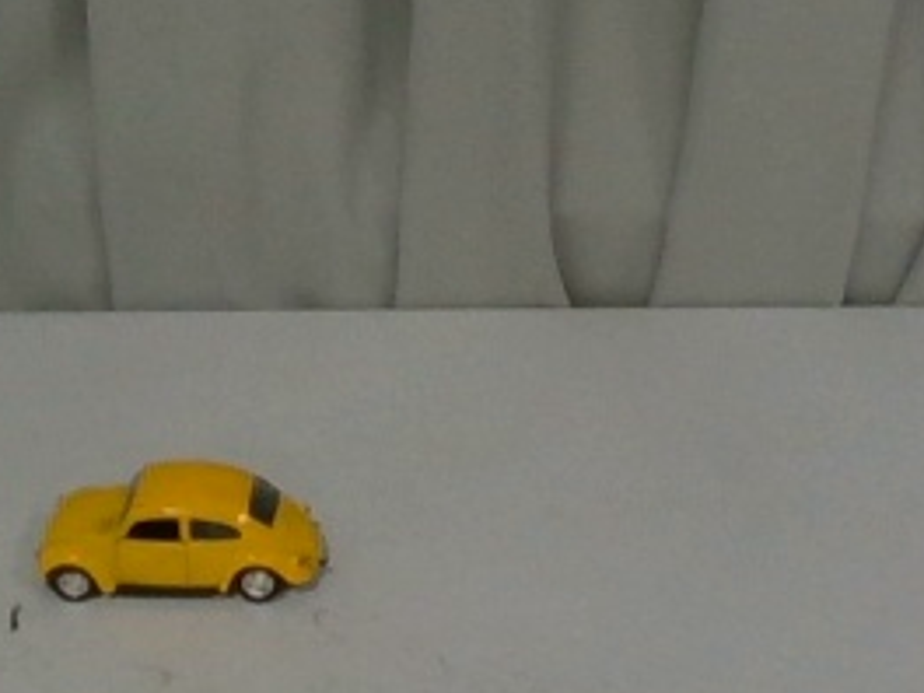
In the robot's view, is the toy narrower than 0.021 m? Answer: No
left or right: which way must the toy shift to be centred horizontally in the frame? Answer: right
